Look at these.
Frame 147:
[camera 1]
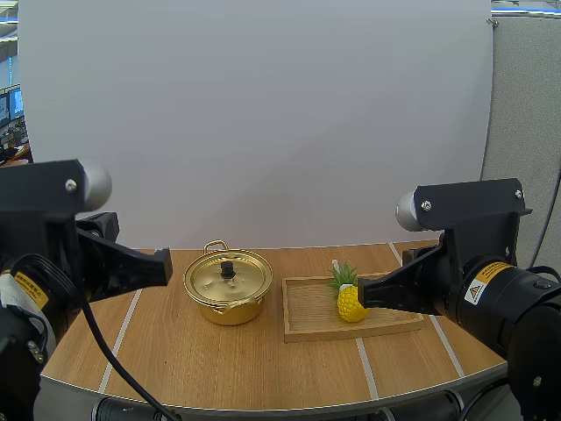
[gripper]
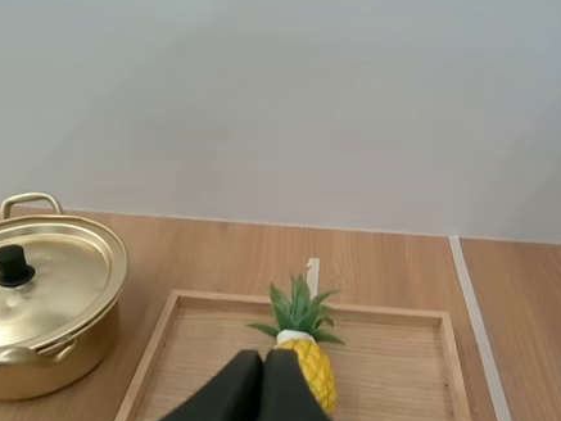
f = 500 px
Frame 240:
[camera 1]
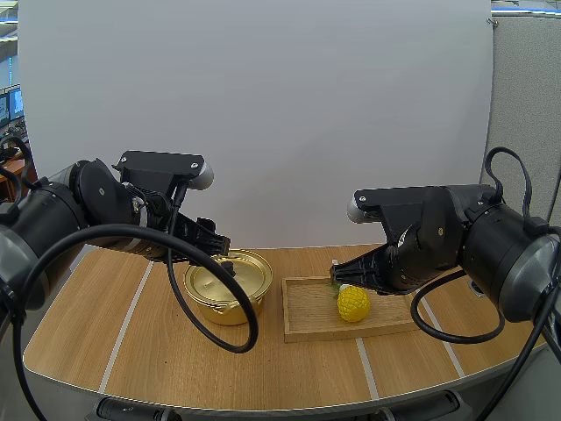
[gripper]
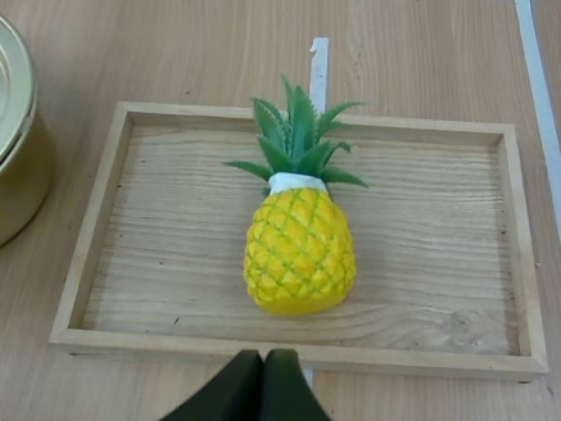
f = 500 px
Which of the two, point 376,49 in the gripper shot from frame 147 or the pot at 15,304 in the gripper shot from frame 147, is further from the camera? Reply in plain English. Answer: Probably point 376,49 in the gripper shot from frame 147.
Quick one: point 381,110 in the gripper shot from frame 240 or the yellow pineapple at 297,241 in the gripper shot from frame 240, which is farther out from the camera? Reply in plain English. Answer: Point 381,110 in the gripper shot from frame 240, it's more distant.
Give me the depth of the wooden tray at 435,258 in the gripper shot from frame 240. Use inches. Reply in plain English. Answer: It's 11.5 inches away.
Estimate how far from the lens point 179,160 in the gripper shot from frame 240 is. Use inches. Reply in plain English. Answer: About 13.2 inches from the camera.
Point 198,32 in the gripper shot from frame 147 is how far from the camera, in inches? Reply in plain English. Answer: Roughly 19.2 inches from the viewpoint.
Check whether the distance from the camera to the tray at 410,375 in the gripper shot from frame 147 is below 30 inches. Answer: Yep
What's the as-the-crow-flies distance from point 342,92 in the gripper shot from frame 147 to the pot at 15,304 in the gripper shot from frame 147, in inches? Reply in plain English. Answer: 13.5 inches
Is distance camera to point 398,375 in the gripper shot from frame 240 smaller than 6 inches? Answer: Nope
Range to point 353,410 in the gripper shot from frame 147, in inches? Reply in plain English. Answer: The depth is 15.1 inches.
